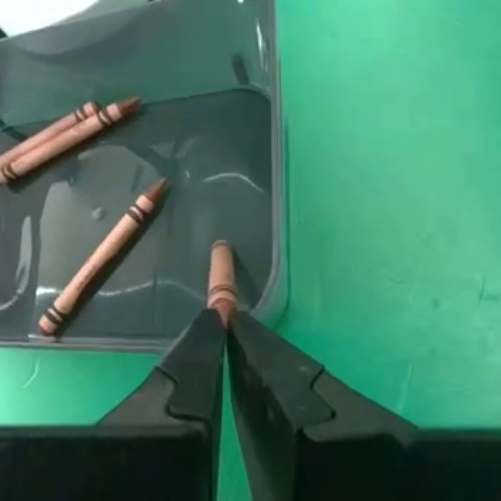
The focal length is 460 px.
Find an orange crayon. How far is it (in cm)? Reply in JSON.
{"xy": [54, 318], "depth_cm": 21.1}
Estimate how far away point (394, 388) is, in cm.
16.7
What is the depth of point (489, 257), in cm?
16.8
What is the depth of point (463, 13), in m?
0.195
